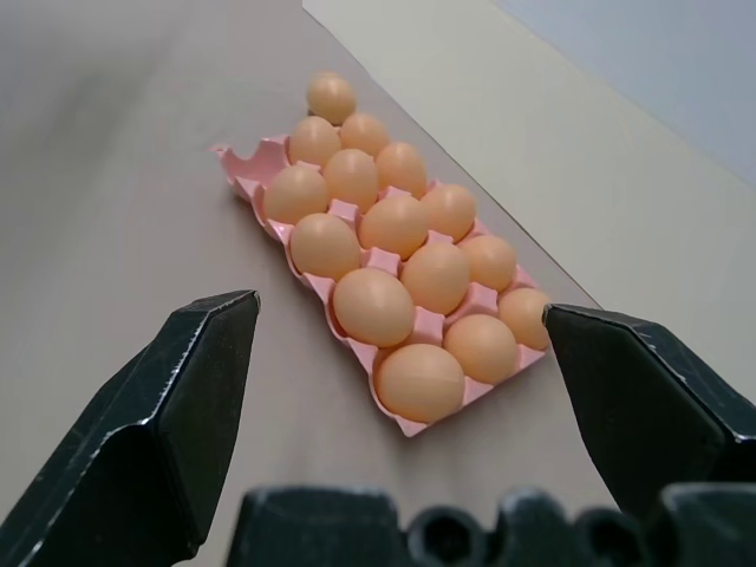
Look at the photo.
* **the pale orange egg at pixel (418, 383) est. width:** 4.3 cm
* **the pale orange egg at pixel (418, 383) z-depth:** 21.9 cm
